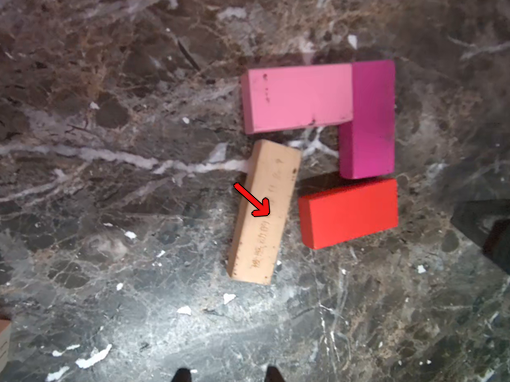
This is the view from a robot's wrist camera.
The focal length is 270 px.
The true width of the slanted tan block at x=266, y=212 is 0.028m.
